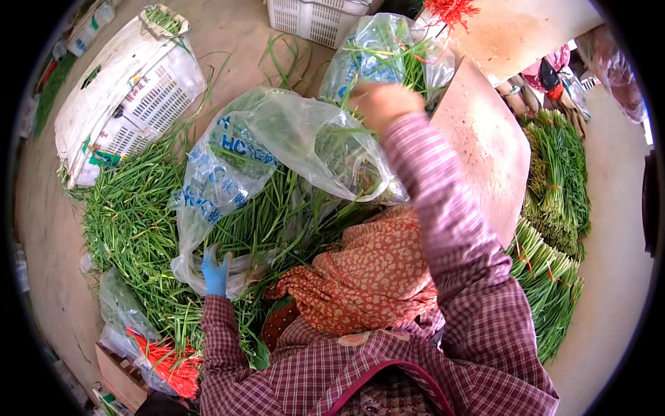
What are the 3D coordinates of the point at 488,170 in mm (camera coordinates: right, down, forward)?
(386, -83, 428)

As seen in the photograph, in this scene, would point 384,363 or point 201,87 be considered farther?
point 201,87

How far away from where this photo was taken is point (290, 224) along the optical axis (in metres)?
0.58

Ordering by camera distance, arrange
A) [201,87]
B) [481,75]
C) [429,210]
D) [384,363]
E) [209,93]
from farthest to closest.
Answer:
[209,93] > [201,87] > [481,75] > [429,210] > [384,363]

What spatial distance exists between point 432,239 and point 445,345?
0.576ft

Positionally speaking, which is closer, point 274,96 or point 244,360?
point 244,360

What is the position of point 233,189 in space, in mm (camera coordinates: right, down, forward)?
(-258, -36, 498)

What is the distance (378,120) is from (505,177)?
47.3 centimetres

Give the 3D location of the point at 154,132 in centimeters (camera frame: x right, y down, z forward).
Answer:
(-67.2, -26.4, 54.5)

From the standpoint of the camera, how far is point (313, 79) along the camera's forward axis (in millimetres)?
738

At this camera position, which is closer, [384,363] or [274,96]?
[384,363]

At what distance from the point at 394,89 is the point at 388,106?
0.103 feet

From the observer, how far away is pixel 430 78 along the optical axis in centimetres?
42.9

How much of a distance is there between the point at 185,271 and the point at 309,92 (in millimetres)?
738

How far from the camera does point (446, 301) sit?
28.3 cm

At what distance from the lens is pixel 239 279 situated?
53.0cm

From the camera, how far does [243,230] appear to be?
23.14 inches

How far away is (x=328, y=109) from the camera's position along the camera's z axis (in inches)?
16.19

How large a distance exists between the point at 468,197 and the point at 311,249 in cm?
48.8

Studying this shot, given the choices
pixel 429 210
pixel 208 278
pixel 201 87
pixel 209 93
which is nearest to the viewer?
pixel 429 210

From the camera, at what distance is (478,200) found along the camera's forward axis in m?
0.41

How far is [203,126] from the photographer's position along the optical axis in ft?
2.19

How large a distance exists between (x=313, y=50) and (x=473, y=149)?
0.76 m
